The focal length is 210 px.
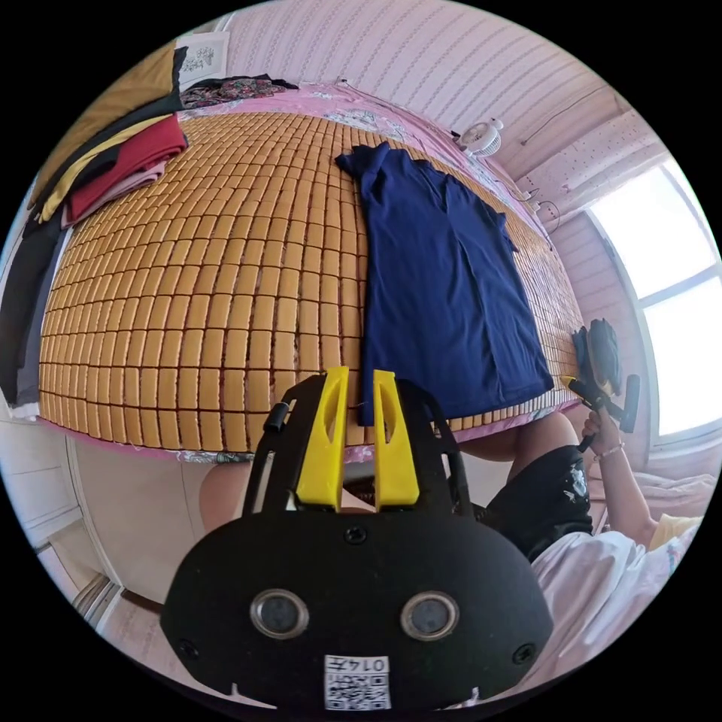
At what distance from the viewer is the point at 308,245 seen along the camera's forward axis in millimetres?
304

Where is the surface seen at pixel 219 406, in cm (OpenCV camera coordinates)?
(-17.2, 4.5, 21.9)

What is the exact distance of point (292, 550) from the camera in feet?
0.135

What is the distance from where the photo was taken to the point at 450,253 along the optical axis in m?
0.443

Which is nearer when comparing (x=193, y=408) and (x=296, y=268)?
(x=193, y=408)

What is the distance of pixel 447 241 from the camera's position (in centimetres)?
45.4

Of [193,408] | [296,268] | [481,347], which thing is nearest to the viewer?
[193,408]

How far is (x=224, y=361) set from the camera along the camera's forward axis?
0.230 metres

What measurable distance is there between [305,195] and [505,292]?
1.881ft

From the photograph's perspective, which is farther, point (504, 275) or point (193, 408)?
point (504, 275)

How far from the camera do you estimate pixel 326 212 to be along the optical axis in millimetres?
333

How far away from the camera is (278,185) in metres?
0.309

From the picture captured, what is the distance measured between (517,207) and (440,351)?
1.499 m

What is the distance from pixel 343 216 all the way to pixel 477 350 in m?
0.379

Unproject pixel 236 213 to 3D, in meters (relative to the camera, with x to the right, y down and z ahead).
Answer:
(-0.217, -0.266, 0.266)

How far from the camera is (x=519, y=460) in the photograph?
0.567 meters

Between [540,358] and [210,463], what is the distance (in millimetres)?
830

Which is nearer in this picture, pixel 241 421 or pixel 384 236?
pixel 241 421

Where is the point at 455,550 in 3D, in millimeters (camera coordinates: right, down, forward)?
(24, 48, 41)

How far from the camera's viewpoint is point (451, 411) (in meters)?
0.353

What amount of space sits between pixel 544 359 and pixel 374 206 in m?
0.656

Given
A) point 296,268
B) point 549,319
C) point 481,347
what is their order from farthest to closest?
point 549,319 → point 481,347 → point 296,268

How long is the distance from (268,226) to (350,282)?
17.0 cm
